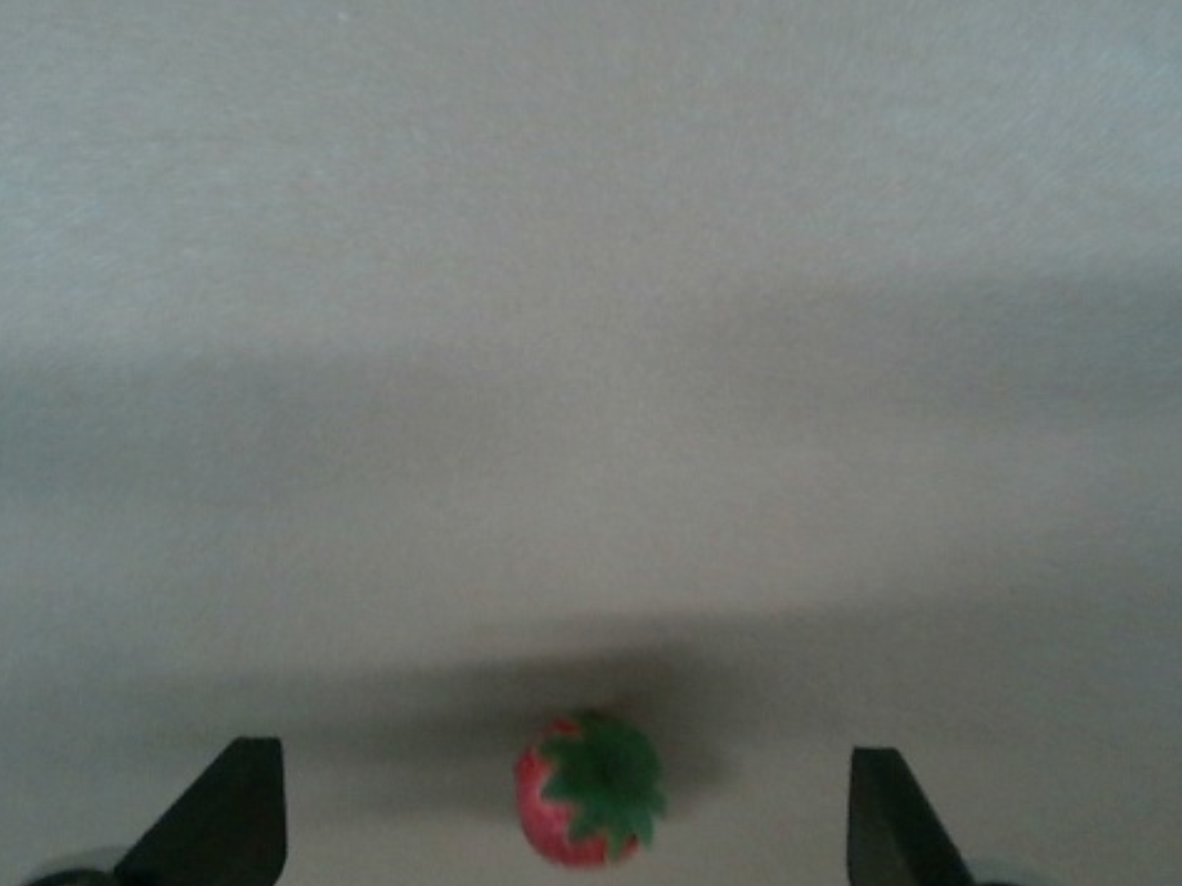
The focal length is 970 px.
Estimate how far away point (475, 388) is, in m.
0.208
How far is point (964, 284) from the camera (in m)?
0.204
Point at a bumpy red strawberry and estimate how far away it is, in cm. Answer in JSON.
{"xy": [589, 797], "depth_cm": 19.8}
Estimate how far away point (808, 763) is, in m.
0.224
